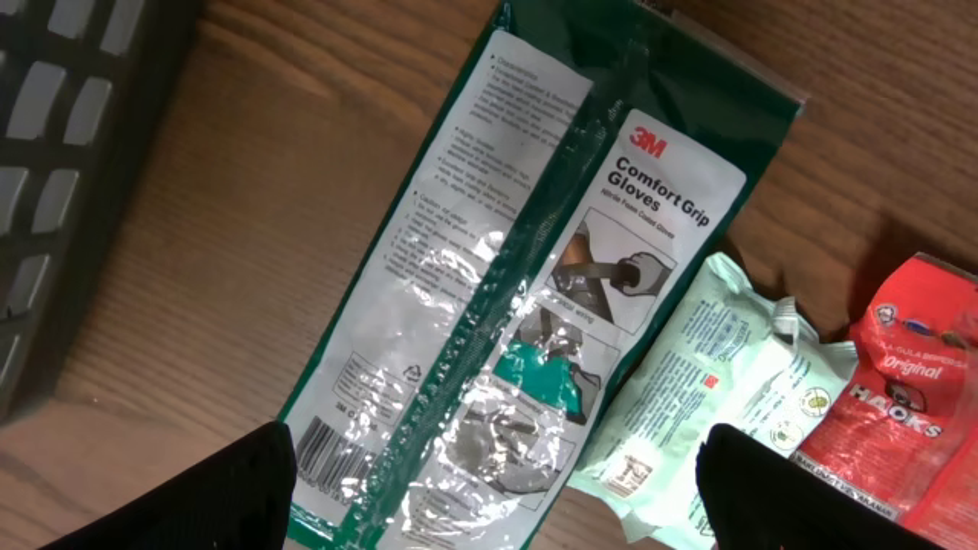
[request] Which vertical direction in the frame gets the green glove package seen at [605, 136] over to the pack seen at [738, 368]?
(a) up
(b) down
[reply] (b)
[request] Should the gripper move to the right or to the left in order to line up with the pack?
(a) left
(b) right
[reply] (b)
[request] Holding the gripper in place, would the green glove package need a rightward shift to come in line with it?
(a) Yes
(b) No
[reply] (b)
